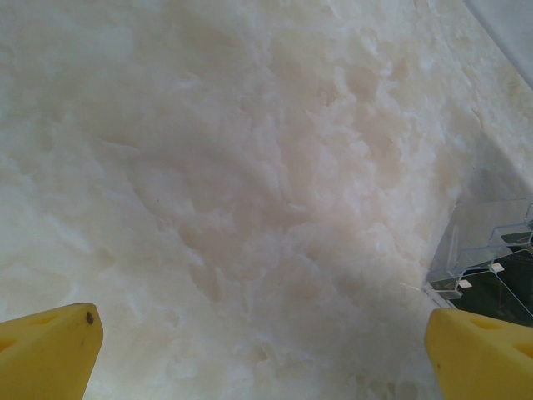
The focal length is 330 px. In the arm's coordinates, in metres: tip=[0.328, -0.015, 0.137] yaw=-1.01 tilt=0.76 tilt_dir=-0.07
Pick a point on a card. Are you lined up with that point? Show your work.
Card: pixel (510, 293)
Where the gripper would land if lowered straight down: (164, 281)
Offset right in the picture: about 0.285 m
Offset up in the picture: about -0.017 m
Picture right, in the arm's axes = (cos(yaw), sin(yaw)) = (cos(-1.01), sin(-1.01)) = (0.532, -0.847)
Picture up, in the arm's axes = (-sin(yaw), cos(yaw)) = (0.847, 0.532)
Move = offset right * picture right + offset up * picture up = 0.285 * (0.532, -0.847) + (-0.017) * (0.847, 0.532) = (0.137, -0.250) m
Goal = tip + move = (0.328, -0.015) + (0.137, -0.250) = (0.465, -0.265) m
Length of the move = sqrt(0.137^2 + (-0.250)^2) = 0.285 m
Lined up (within 0.02 m)? 0.285 >= 0.02, so no
